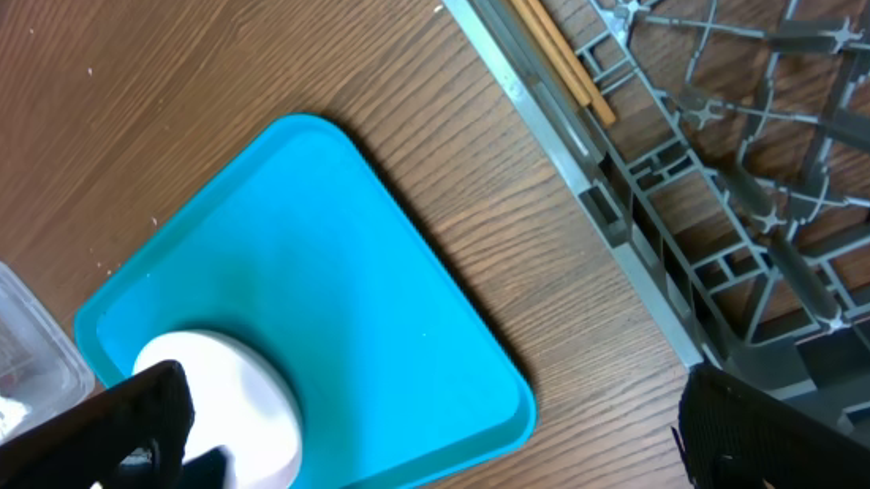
Which way should the end effector shift to line up with the rack located at <755, 127>, left or right?
right
How far am I from the teal tray located at <329, 299>, measured at the fingertips?
34 cm
How much further along its pointing direction must the tool tip go to reach the level of the rack located at <755, 127>?
20 cm
